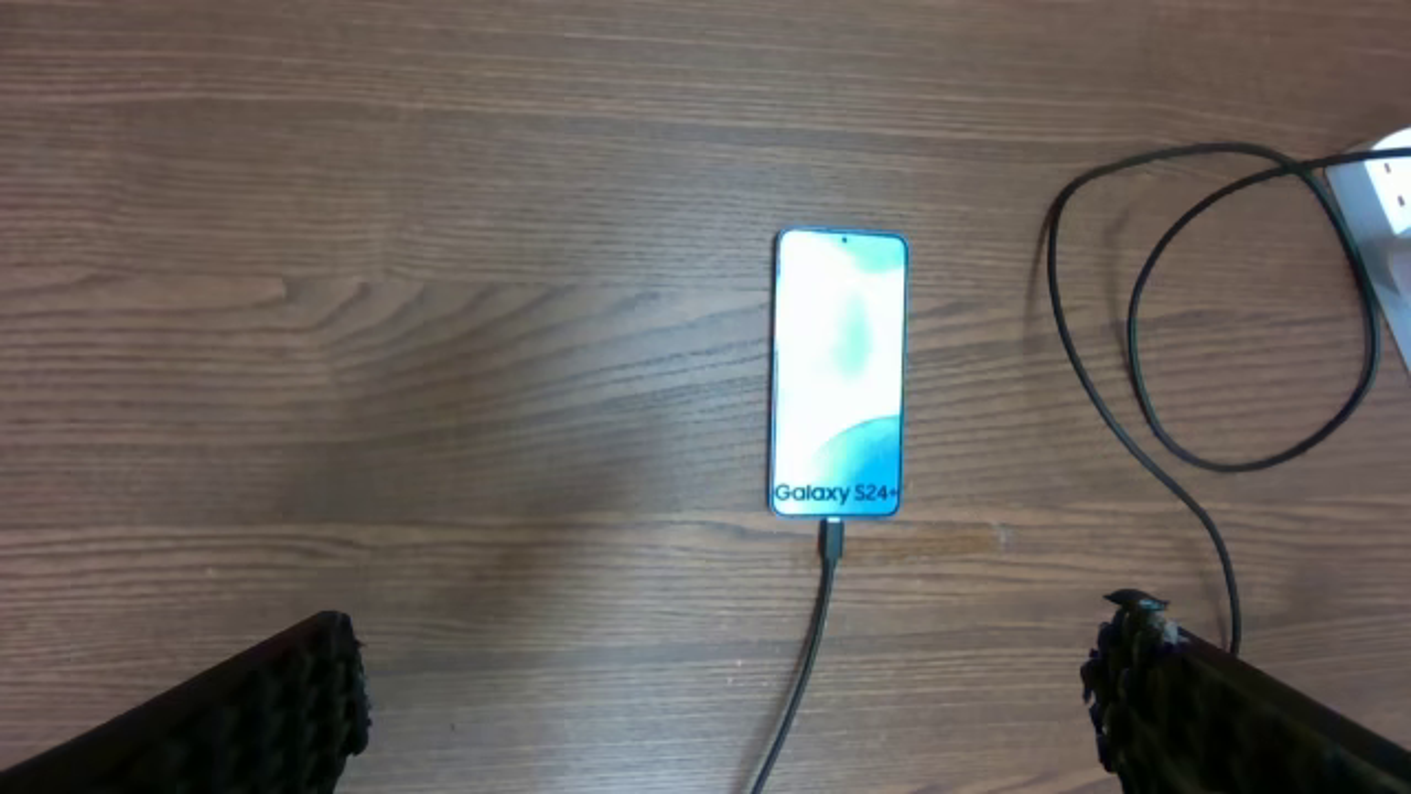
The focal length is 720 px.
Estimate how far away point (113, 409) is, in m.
0.342
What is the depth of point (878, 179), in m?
0.406
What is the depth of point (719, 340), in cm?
39.2
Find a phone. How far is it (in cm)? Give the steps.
Location: (841, 267)
Edges: (834, 514), (842, 230)
Size in the image = √((842 − 834)² + (514 − 230)²) = 284 px
Physical size ≈ 15.6 cm
Distance from the camera = focal length × physical size / size in the image = 720 × 15.6 / 284 = 39.5 cm
